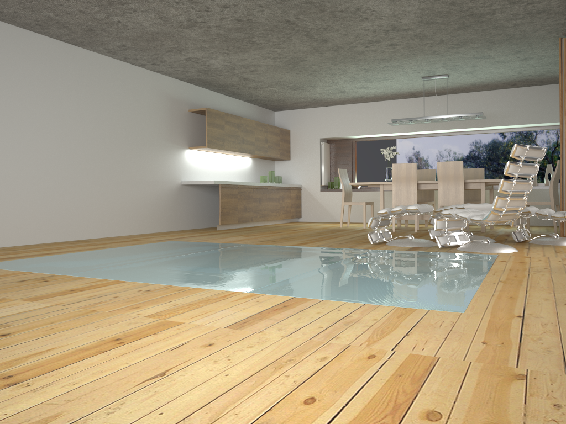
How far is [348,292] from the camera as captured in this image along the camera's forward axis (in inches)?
103

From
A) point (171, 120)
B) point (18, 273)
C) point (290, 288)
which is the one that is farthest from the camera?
point (171, 120)

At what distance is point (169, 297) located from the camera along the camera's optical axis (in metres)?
2.54

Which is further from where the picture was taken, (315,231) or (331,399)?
(315,231)

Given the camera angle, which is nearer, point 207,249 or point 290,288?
point 290,288

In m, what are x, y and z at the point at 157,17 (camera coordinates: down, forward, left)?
(-1.92, 5.24, 1.34)

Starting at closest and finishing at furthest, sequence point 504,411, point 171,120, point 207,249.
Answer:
point 504,411 < point 207,249 < point 171,120

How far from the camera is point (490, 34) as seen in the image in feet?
19.2

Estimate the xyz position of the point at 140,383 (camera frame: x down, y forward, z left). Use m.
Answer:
(0.51, 1.35, 0.39)

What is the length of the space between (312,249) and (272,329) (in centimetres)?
299

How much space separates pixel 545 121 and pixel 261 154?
512 cm

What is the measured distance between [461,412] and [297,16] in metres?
4.76

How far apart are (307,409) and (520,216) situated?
16.5 feet

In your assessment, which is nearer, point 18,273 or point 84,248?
point 18,273

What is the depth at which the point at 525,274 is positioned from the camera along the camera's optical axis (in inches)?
126

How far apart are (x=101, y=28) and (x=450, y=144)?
678cm

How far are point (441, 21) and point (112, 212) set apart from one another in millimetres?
4784

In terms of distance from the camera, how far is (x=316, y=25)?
5.50m

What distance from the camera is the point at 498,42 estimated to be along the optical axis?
20.2ft

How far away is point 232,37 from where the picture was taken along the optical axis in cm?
590

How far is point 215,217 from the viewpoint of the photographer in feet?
29.0

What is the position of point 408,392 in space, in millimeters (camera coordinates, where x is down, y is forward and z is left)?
(509, 1274, -327)

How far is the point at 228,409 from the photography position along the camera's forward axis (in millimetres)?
1178
